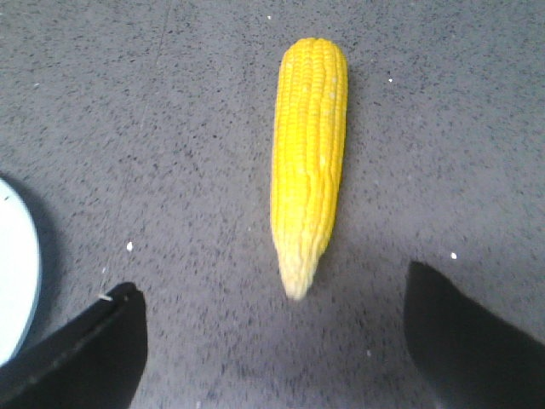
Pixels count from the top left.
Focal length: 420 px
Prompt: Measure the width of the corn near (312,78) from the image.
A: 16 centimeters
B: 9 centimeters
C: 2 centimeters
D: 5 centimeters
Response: D

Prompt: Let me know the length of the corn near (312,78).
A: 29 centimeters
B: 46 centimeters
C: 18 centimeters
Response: C

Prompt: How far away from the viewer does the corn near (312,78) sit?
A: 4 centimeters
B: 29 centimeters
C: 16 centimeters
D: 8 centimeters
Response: B

